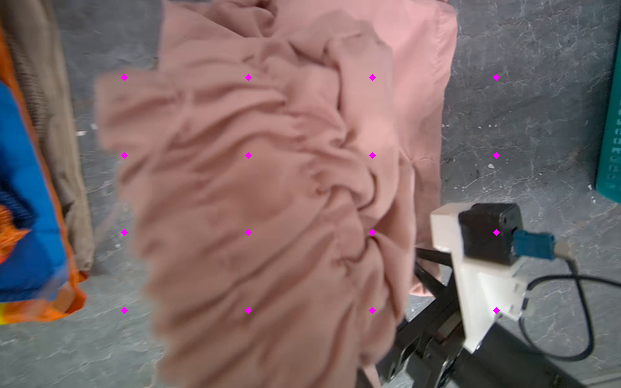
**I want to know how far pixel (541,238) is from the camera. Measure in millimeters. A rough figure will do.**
around 123 millimetres

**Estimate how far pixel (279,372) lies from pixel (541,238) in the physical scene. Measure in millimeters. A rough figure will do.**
around 155 millimetres

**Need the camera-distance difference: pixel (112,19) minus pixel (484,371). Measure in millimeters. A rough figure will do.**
around 47 millimetres

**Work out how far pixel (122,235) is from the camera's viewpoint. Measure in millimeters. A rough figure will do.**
around 233 millimetres

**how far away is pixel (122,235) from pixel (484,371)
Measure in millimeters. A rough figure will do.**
around 335 millimetres

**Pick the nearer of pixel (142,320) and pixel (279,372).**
pixel (279,372)

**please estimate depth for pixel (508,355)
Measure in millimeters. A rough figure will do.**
around 140 millimetres

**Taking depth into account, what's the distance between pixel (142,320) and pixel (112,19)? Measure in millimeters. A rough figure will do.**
around 295 millimetres

